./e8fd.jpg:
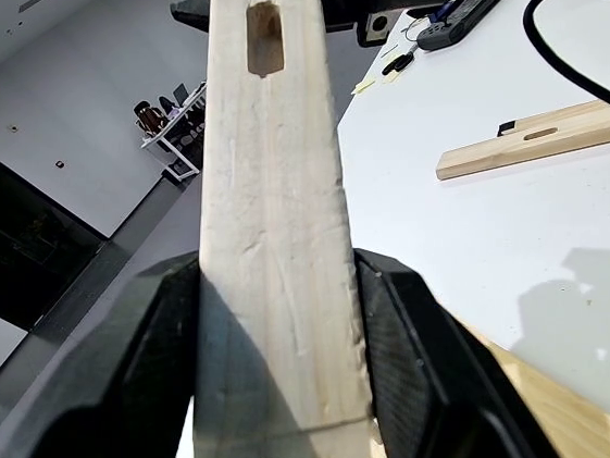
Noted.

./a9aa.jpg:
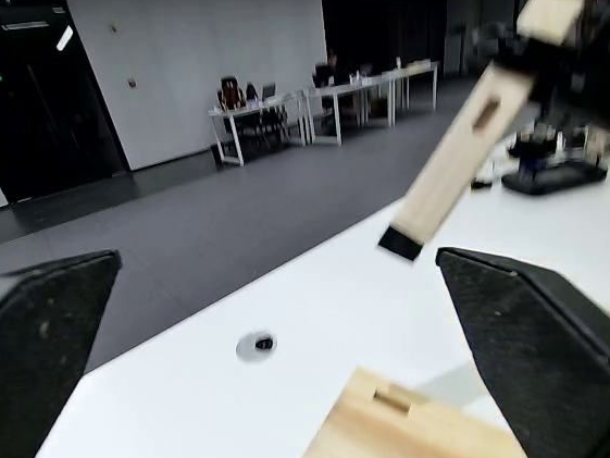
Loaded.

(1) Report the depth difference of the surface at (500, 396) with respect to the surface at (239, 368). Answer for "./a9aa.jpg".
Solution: -37.0 cm
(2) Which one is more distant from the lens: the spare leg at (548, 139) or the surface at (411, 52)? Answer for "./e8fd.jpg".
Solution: the surface at (411, 52)
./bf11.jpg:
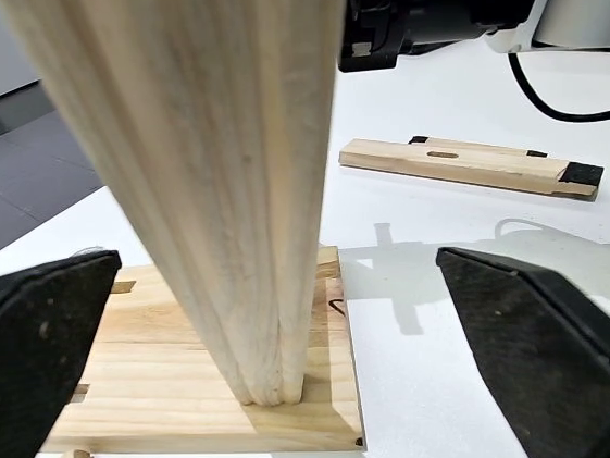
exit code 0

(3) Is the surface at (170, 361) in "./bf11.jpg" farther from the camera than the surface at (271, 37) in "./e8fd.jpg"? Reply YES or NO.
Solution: YES
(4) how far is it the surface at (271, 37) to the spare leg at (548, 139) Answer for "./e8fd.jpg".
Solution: 39.1 cm
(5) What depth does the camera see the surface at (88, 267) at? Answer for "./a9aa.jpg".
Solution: 8.1 cm
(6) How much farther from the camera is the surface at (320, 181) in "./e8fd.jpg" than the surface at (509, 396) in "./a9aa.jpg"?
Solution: 2.5 cm
